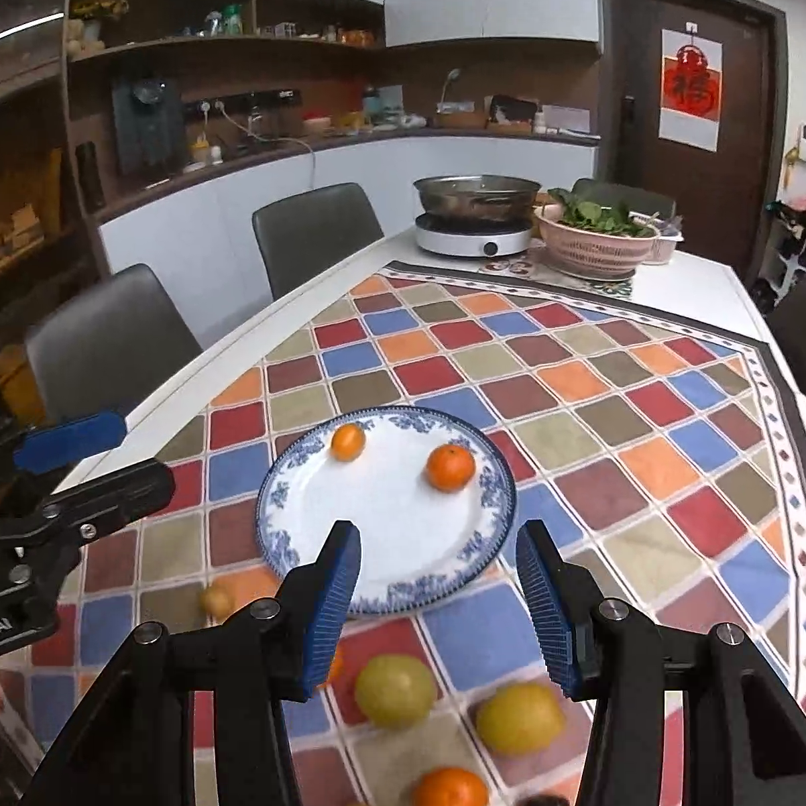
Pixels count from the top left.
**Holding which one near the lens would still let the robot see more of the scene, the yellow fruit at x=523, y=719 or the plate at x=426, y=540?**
The yellow fruit.

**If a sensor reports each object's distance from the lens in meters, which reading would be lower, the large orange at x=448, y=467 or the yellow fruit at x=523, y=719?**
The yellow fruit.

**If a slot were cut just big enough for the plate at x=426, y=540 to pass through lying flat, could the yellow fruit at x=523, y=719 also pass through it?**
Yes.

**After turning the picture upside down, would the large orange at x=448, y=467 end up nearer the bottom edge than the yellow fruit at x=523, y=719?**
Yes.

